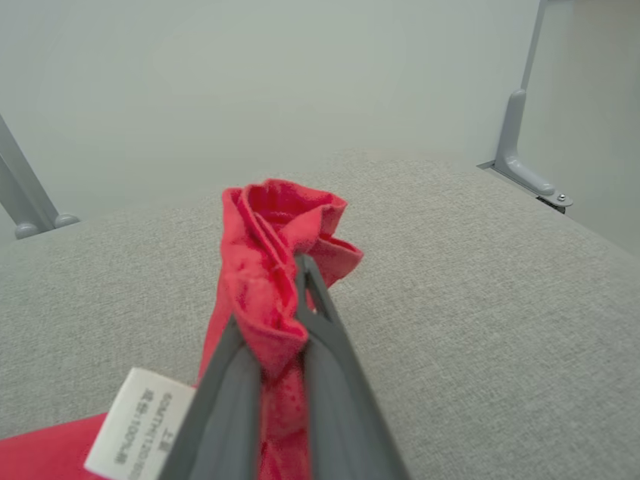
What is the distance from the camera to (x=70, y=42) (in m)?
0.477

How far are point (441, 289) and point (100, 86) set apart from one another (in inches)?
21.90

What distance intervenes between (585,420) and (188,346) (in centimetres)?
20.1

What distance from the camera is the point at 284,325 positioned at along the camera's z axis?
80mm

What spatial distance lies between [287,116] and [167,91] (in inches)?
8.31

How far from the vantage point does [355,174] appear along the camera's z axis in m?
0.378

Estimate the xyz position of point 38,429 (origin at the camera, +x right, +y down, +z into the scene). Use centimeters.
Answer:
(-14.4, 9.8, 17.2)

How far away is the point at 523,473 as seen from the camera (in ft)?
0.547

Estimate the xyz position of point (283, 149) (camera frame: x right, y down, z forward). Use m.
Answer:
(-0.068, -0.171, 0.704)

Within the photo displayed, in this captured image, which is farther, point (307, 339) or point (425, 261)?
point (425, 261)

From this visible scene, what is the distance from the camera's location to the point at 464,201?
1.085ft

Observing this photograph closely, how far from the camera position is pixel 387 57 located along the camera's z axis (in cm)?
68.5

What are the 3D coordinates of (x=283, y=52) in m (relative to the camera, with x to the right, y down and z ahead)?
(-0.058, -0.307, 0.605)

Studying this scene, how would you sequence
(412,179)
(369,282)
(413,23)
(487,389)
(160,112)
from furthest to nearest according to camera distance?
(413,23) → (160,112) → (412,179) → (369,282) → (487,389)

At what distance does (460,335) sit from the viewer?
221 mm

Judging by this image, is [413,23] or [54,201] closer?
[54,201]

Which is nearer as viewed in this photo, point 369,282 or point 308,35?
point 369,282

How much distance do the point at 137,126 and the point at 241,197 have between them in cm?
55.8

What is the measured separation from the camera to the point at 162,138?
60.2 centimetres

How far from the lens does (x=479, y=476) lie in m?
0.166

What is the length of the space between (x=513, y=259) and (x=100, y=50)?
1.894 feet

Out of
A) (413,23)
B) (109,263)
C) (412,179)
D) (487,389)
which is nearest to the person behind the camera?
(487,389)

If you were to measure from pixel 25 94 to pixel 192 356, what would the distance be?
532 mm
